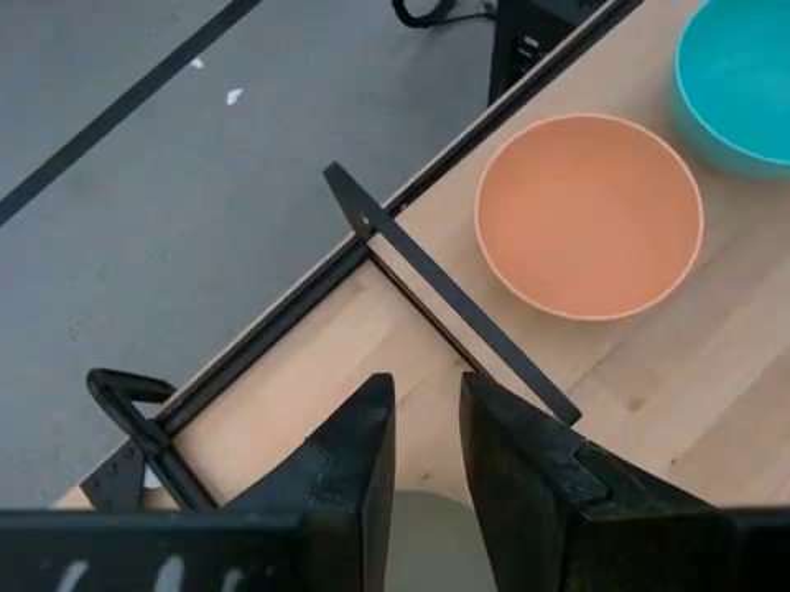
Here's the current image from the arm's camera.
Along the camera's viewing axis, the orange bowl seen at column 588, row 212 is 41 cm out.
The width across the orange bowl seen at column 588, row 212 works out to 15 cm.
